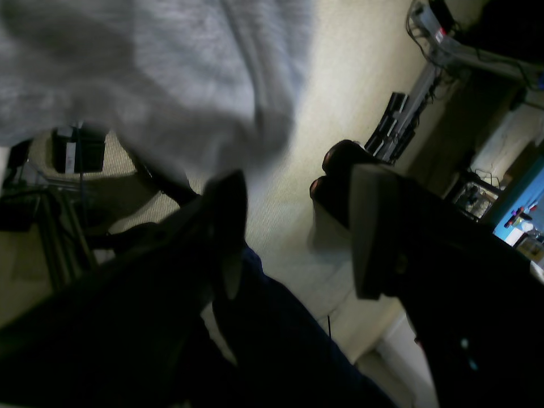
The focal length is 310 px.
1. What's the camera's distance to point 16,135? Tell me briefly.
Close to 0.191 metres.
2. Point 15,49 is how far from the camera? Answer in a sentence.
It's 0.167 metres away.
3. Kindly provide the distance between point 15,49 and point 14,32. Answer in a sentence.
The distance is about 0.008 metres.
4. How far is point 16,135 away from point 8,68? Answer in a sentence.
I'd say 0.038 metres.
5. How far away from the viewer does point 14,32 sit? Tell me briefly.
Close to 0.164 metres.
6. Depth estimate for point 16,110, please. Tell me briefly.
0.181 metres from the camera.
